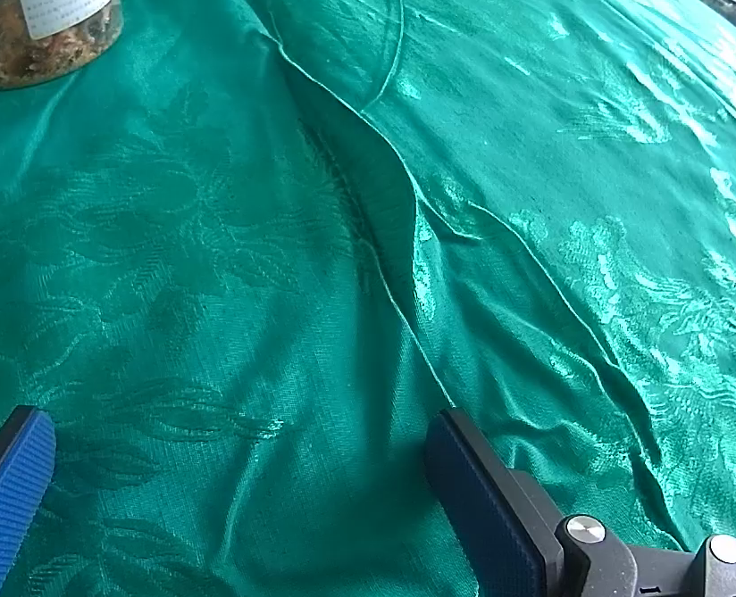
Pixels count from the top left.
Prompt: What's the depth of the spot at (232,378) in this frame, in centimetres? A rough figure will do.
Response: ~12 centimetres

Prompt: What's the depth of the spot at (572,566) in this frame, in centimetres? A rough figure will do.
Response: ~7 centimetres

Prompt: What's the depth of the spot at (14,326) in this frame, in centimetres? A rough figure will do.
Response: ~12 centimetres

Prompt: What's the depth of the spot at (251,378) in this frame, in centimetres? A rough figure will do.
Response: ~12 centimetres

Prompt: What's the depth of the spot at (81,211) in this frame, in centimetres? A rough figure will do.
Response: ~14 centimetres

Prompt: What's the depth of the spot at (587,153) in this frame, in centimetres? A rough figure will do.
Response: ~20 centimetres

